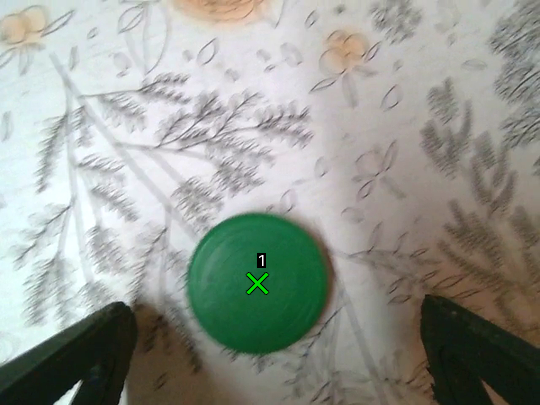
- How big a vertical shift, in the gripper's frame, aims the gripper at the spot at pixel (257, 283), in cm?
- 0.8 cm up
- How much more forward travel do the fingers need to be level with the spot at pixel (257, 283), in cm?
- 0.5 cm
